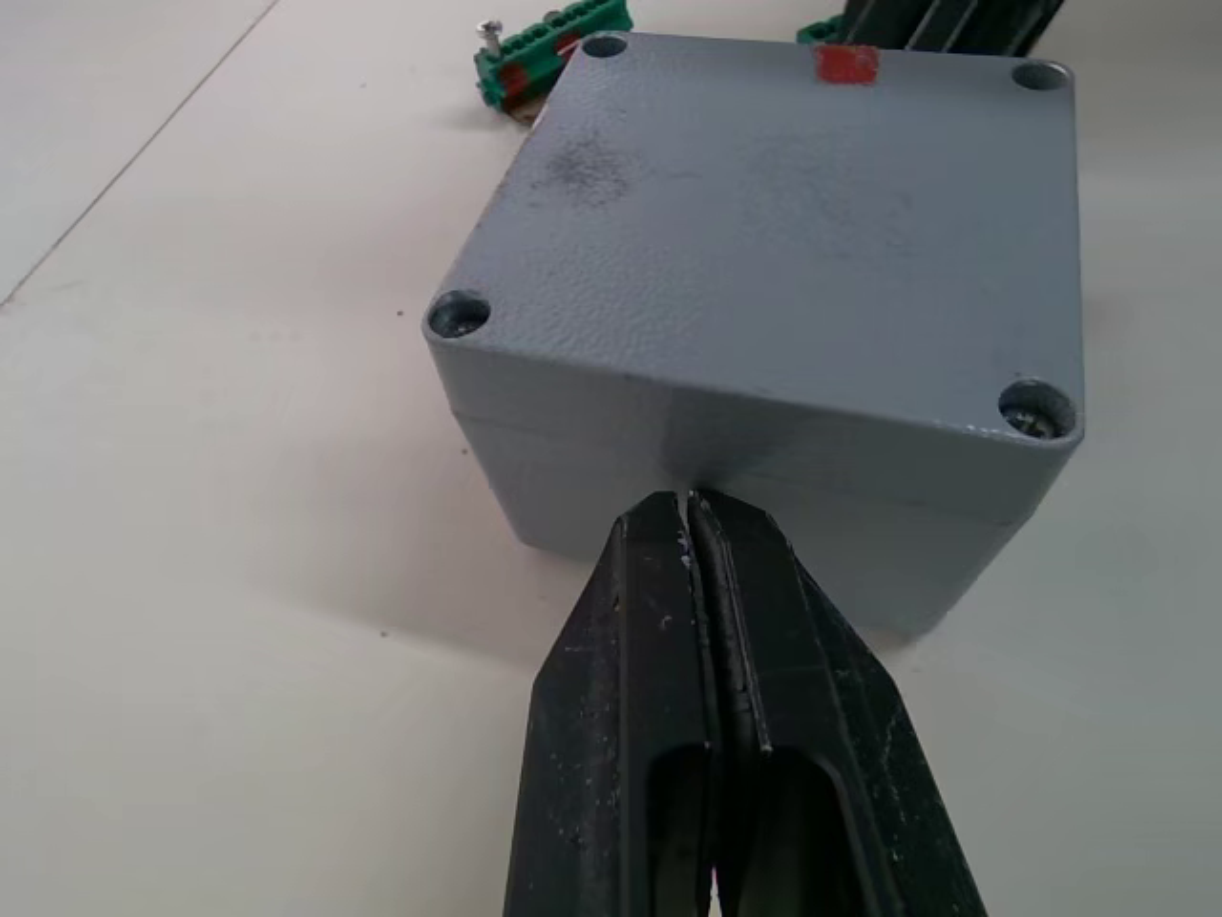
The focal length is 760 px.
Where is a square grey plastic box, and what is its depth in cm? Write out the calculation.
Location: (757, 277)
Opposite edges: (431, 310), (1079, 353)
Span in the image = sqrt((1079 - 431)^2 + (353 - 310)^2) = 649 px
Actual span ≈ 7.3 cm
Distance = focal length * actual span / span in the image = 760 * 7.3 / 649 = 8.5 cm
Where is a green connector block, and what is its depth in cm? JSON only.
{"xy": [520, 75], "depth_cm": 20.5}
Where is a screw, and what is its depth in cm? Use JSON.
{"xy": [489, 29], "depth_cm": 19.6}
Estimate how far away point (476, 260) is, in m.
0.095
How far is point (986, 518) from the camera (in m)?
0.087
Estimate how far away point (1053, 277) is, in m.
0.086
